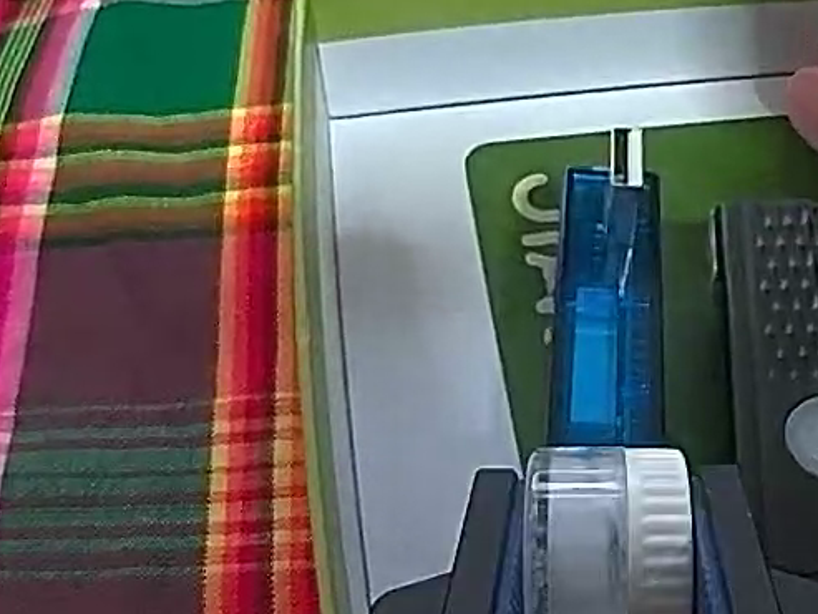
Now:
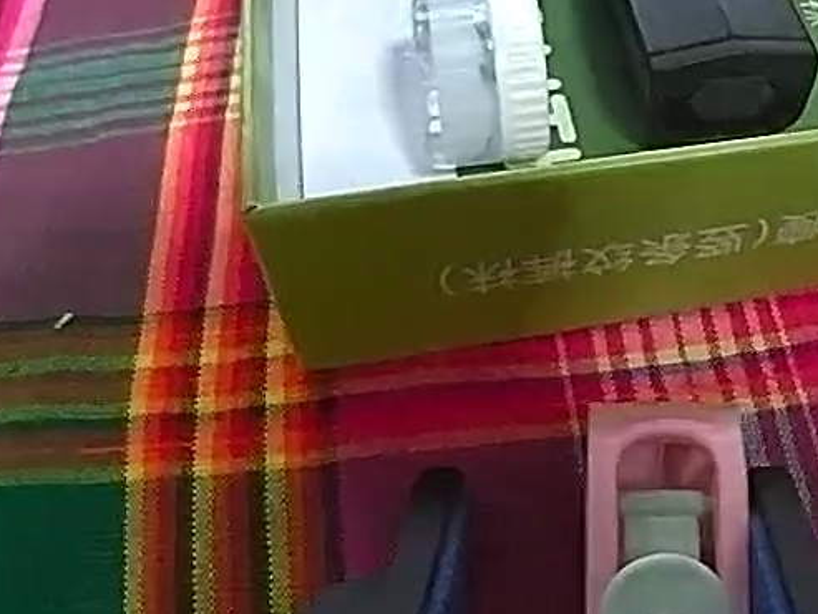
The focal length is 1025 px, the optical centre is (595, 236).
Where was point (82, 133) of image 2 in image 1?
[95, 562]
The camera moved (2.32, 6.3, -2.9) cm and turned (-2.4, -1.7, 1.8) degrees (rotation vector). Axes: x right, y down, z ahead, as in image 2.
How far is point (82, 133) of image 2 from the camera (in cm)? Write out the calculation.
In image 1: (95, 562)
Lens distortion: too large to triangulate
Depth ≈ 16.5 cm
